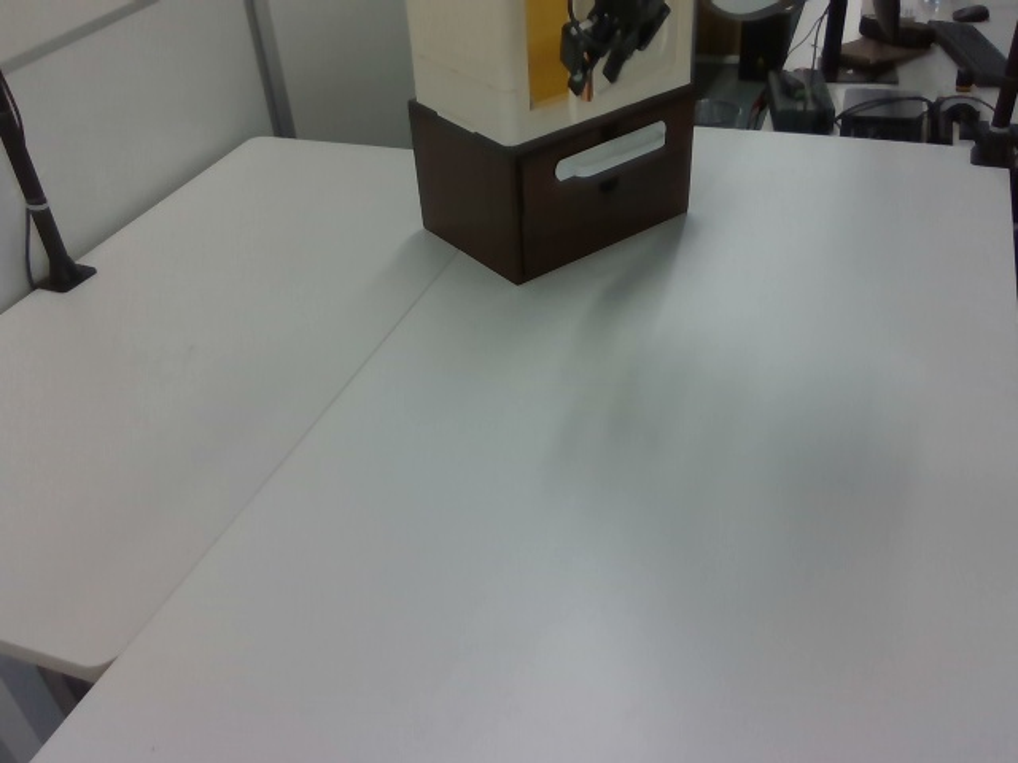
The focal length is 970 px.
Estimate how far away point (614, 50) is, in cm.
114.1
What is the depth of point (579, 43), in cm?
105.0
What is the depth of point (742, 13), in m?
0.879
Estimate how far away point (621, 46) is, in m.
1.131
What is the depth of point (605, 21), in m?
1.045
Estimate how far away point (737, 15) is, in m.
0.884
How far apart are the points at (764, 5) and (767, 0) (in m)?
0.006
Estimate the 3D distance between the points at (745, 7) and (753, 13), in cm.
1.3
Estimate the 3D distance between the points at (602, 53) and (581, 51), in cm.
3.1
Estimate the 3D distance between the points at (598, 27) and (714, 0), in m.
0.199
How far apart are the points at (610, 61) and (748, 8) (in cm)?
30.3
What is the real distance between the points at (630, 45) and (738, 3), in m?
0.251
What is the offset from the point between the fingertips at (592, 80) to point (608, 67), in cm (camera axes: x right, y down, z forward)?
1.9, -1.6, 0.2
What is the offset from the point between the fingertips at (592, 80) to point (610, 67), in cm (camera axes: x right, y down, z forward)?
2.1, -1.5, 0.0
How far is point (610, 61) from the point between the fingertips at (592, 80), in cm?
3.0
